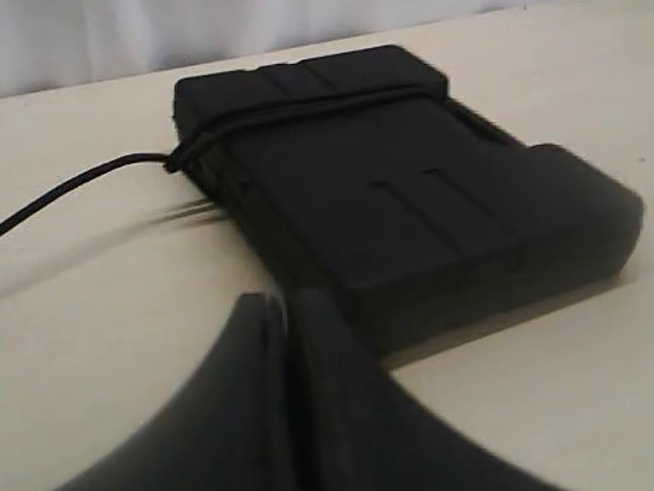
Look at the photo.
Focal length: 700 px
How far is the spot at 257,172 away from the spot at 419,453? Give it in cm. 36.9 cm
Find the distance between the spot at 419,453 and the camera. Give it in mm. 69 mm
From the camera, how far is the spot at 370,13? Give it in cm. 81.3 cm
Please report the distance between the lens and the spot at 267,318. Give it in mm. 104 mm
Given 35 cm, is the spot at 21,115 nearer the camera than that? no
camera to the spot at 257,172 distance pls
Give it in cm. 42.9 cm
